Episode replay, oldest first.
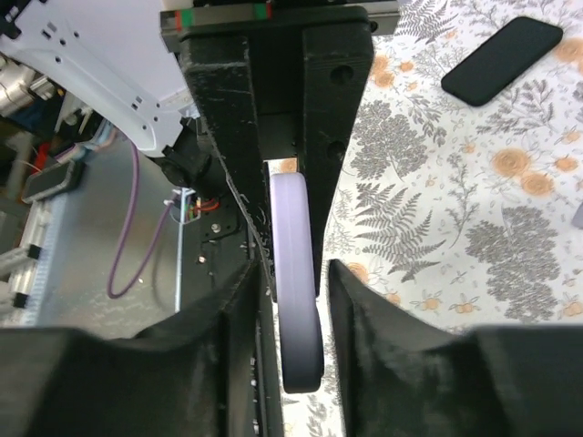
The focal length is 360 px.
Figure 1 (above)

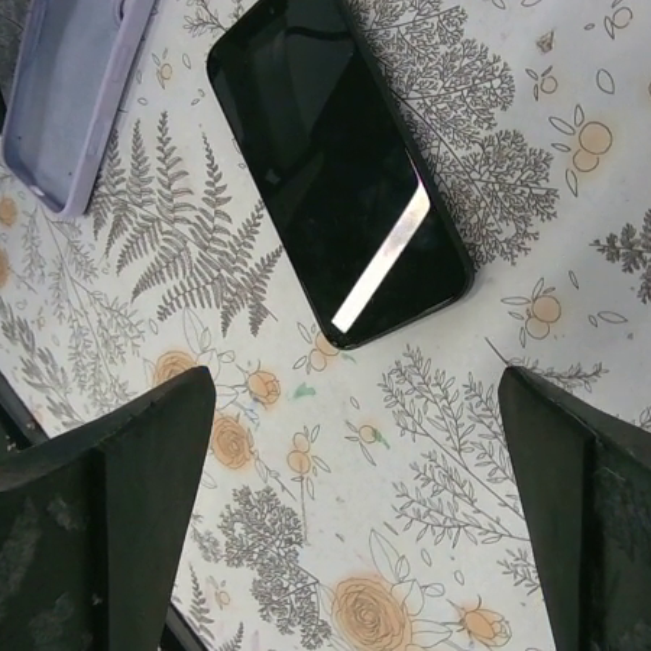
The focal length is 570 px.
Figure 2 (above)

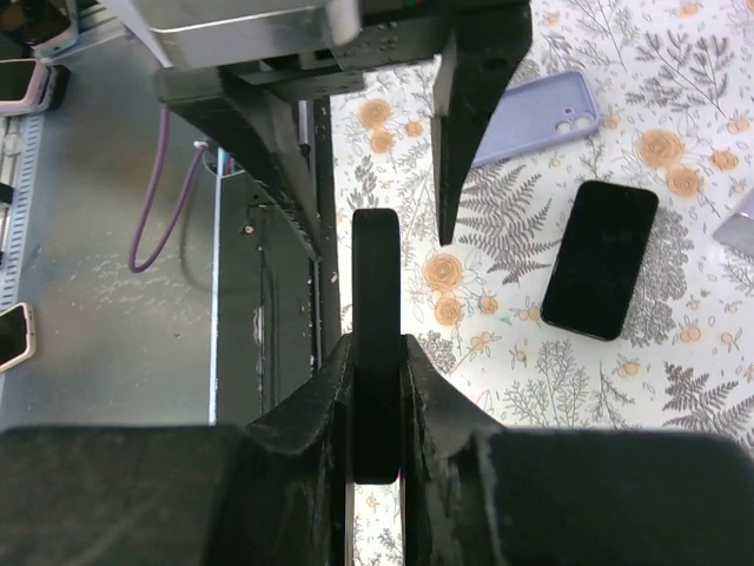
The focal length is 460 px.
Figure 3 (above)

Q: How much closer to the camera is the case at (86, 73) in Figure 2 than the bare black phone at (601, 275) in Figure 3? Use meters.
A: 0.117
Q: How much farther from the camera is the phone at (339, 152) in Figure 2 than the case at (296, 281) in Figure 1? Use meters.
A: 0.114
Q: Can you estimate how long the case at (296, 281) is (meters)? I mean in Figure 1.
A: 0.072
